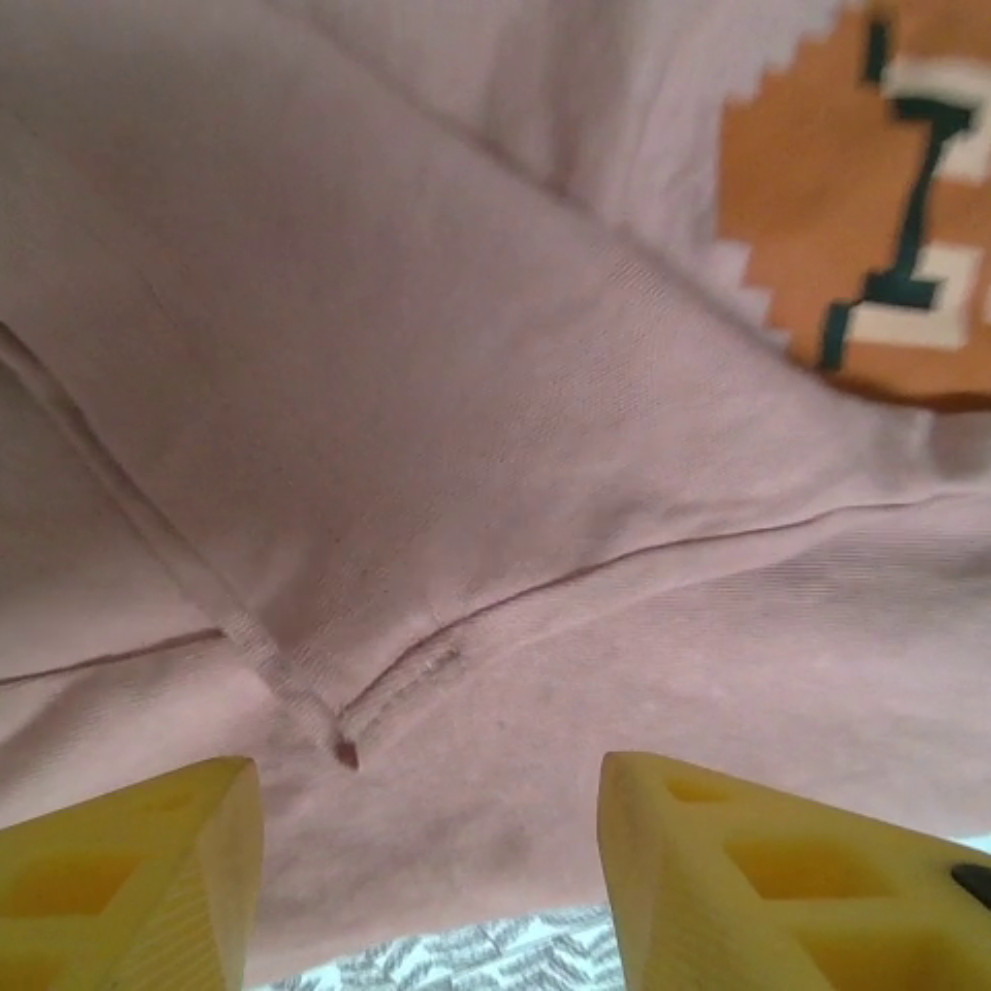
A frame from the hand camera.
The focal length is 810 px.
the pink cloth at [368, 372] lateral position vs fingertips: Left by 1.0 cm.
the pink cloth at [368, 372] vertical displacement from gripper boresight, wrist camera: Up by 2.9 cm.
